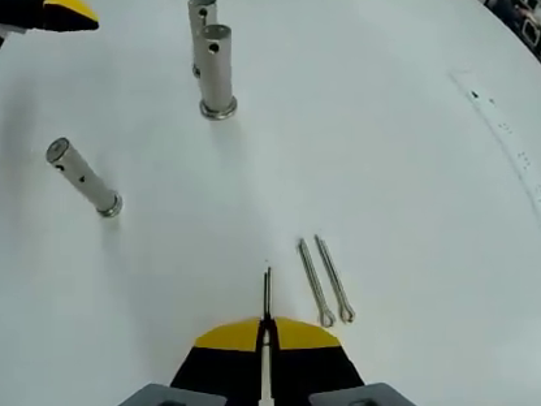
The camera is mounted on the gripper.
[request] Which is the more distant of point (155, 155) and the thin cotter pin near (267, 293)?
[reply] point (155, 155)
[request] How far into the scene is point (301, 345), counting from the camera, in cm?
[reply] 8.5 cm
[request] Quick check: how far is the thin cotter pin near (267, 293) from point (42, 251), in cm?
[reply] 14.8 cm
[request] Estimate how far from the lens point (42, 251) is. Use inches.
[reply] 5.2 in
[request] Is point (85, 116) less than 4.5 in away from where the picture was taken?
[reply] no
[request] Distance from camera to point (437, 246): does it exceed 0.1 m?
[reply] yes
